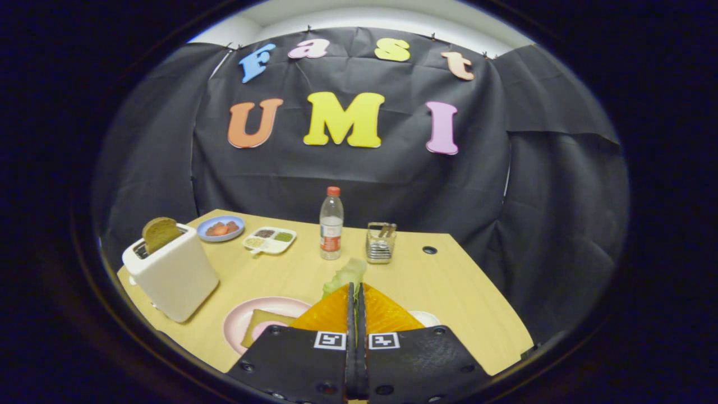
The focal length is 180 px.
Operator: Point to a metal holder. If it isn't there, say "n/a".
Robot: column 381, row 245
Operator: How much farther from the camera is the surface at column 307, row 97 than the surface at column 382, row 275 (mm)?
Robot: Compared with the surface at column 382, row 275, the surface at column 307, row 97 is farther from the lens by 256 mm.
Operator: How much more distant from the viewpoint is the surface at column 387, row 94 than the white divided dish at pixel column 270, row 240 (mm)? If it isn't there, say "n/a".
Robot: From the camera, the surface at column 387, row 94 is more distant than the white divided dish at pixel column 270, row 240 by 165 mm.
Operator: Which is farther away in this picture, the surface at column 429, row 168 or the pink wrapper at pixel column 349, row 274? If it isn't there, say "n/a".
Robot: n/a
